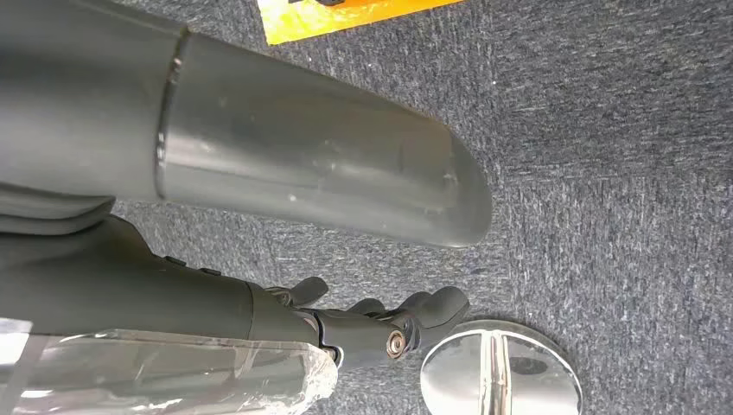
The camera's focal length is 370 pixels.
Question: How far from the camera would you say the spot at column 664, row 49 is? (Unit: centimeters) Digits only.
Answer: 49.8

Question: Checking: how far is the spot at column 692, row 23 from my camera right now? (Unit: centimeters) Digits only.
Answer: 48.1

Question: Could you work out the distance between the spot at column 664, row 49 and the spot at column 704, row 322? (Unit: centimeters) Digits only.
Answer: 44.1

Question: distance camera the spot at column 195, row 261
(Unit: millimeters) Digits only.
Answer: 920

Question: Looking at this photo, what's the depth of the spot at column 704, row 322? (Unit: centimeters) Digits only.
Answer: 60.3

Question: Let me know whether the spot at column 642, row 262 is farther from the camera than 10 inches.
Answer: Yep

